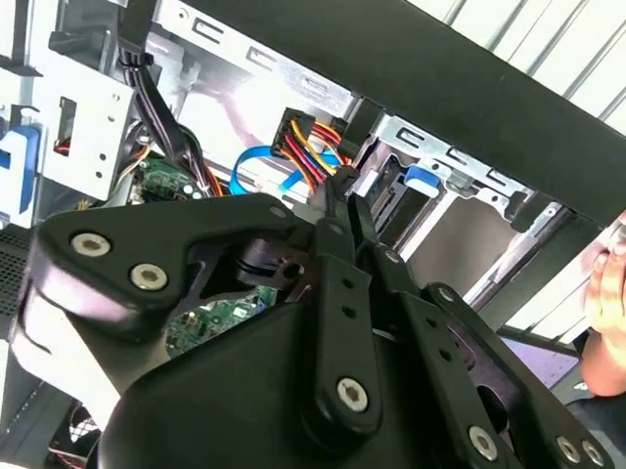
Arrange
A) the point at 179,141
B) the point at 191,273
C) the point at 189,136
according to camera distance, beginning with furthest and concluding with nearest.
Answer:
the point at 189,136 → the point at 179,141 → the point at 191,273

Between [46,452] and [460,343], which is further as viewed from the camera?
[46,452]

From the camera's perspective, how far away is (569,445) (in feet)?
0.27

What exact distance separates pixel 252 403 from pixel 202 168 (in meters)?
0.23

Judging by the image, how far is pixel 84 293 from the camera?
67mm

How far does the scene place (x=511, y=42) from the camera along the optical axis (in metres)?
0.29

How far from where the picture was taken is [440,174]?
0.602ft

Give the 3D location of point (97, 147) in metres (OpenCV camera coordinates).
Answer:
(-0.098, -0.039, 0.176)

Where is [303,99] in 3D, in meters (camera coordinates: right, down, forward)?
(-0.003, -0.054, 0.158)

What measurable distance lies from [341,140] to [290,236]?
67 millimetres

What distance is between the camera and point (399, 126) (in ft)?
0.53

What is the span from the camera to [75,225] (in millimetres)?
74

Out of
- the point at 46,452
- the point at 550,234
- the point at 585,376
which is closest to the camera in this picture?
the point at 550,234

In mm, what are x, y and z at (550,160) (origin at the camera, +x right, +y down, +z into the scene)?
(101, -30, 163)

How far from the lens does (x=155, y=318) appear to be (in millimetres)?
70

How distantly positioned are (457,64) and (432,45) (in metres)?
0.01

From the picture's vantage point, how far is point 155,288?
0.232 feet

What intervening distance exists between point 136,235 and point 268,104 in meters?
0.27

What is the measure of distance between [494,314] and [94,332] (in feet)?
0.65

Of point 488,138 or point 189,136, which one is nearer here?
point 488,138

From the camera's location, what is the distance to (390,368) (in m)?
0.09

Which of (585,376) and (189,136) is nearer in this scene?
(189,136)

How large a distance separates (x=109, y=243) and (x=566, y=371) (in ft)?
1.84
